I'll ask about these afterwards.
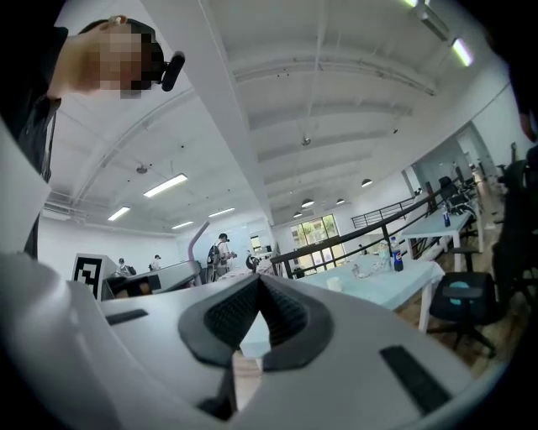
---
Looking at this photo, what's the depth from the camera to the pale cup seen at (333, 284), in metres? around 0.71 m
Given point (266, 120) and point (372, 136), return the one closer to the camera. point (266, 120)
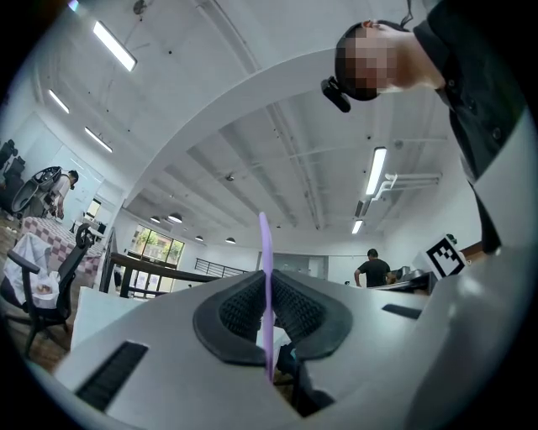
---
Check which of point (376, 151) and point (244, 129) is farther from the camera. point (244, 129)
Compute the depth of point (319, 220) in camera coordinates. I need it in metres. around 4.73 m
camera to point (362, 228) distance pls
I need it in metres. around 4.53 m
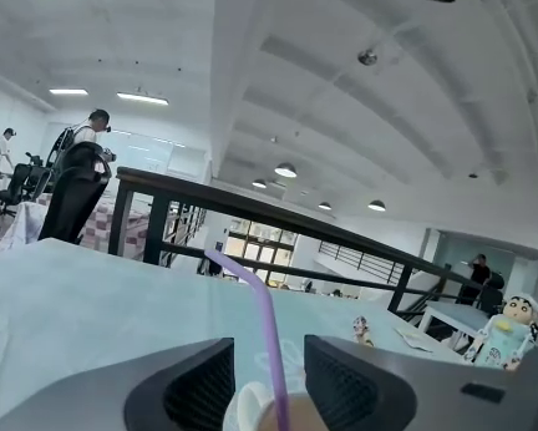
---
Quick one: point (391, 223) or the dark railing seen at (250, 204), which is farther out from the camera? point (391, 223)
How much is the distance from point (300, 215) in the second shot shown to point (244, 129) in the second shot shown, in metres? around 3.88 m
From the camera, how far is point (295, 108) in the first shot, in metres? around 2.16 m
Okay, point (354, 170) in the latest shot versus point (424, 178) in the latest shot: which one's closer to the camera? point (424, 178) in the latest shot
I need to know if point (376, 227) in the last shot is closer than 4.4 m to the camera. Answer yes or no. no
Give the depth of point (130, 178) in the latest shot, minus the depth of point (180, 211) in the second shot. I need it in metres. -5.50 m
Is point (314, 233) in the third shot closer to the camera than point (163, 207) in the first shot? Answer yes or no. yes
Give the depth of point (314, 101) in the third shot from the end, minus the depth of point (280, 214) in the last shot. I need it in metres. 1.31 m
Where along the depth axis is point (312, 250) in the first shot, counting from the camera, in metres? around 1.33 m
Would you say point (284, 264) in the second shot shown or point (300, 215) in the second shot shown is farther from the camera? point (284, 264) in the second shot shown
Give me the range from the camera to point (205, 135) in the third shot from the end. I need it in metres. around 2.28 m
